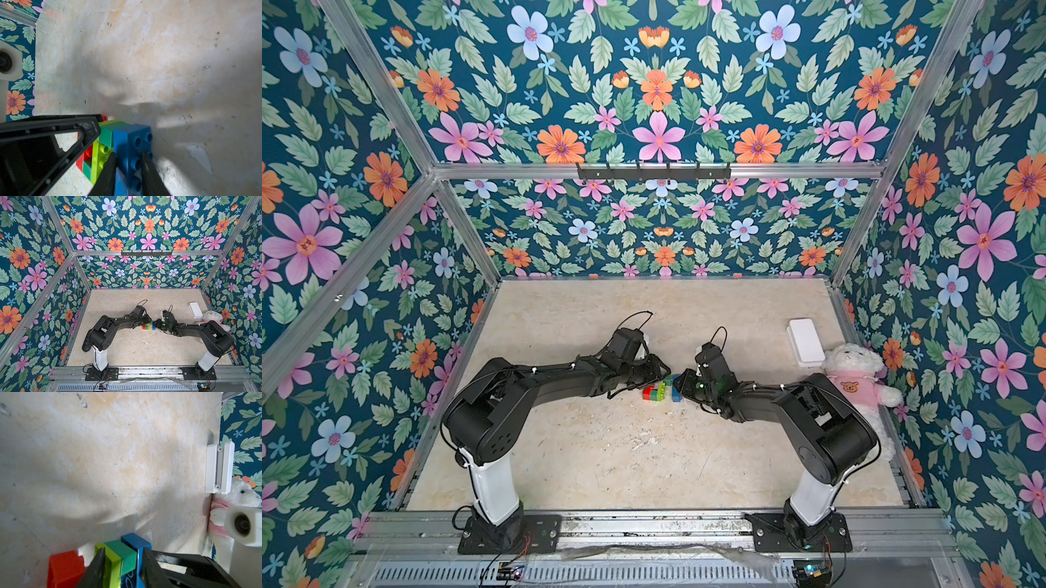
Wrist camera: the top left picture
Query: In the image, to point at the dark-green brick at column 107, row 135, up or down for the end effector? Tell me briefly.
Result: The gripper should go up.
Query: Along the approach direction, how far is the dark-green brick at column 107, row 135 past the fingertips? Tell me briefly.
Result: Around 14 mm to go.
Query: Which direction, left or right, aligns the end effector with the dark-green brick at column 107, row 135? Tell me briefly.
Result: I'm going with left.
